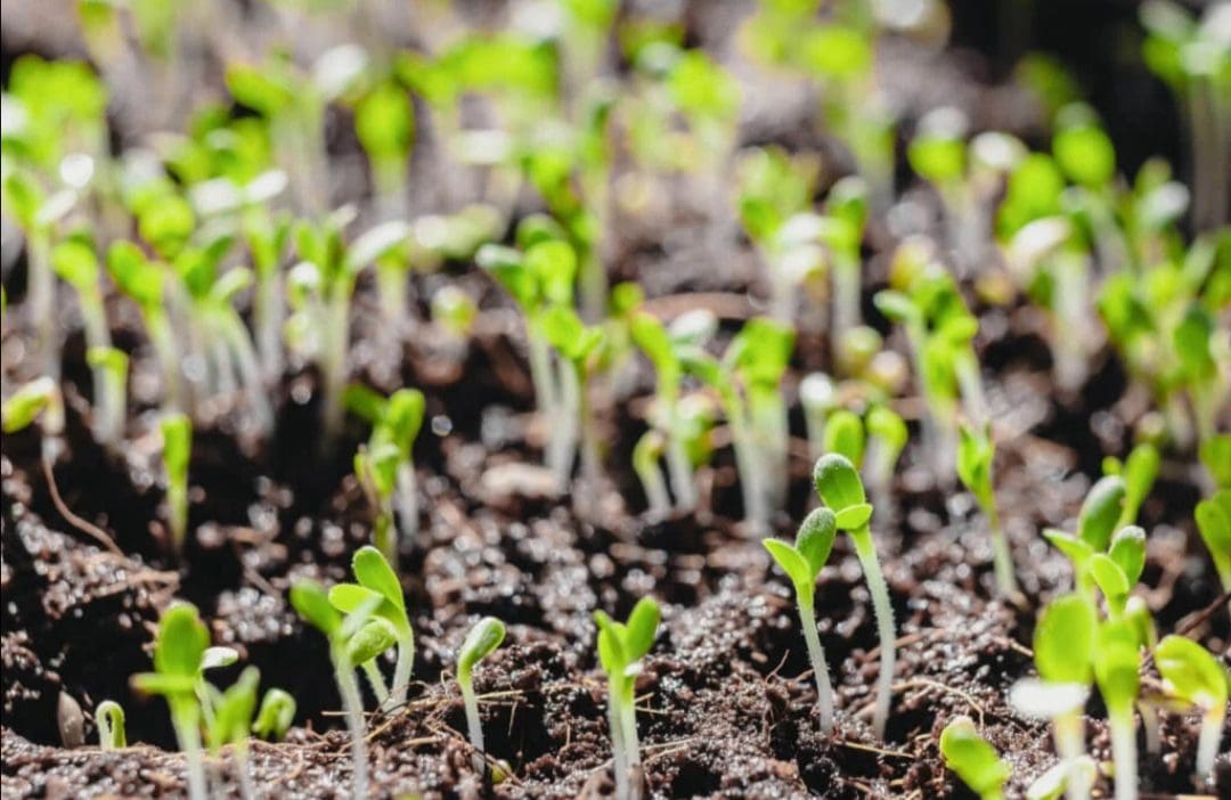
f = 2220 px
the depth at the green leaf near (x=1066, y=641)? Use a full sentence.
The green leaf near (x=1066, y=641) is at a depth of 29.0 centimetres.
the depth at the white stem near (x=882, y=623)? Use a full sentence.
The white stem near (x=882, y=623) is at a depth of 33.0 centimetres.
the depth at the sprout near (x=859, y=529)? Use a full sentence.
The sprout near (x=859, y=529) is at a depth of 32.0 centimetres.
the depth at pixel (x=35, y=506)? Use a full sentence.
Pixel (x=35, y=506) is at a depth of 35.8 centimetres.
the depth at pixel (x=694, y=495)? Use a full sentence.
Pixel (x=694, y=495) is at a depth of 38.5 centimetres.
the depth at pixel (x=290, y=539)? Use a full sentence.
Pixel (x=290, y=539) is at a depth of 37.0 centimetres.
